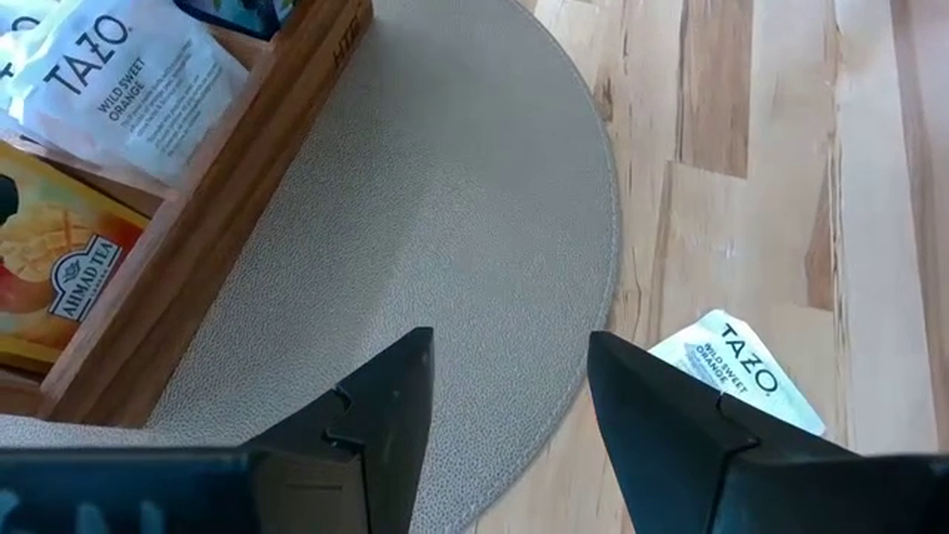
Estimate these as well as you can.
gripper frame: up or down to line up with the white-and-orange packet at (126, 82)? up
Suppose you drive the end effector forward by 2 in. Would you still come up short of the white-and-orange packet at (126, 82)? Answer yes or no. yes
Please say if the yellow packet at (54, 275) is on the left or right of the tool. left
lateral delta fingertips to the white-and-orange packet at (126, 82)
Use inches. left by 5.5 in
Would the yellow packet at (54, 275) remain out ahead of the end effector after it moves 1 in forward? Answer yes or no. yes
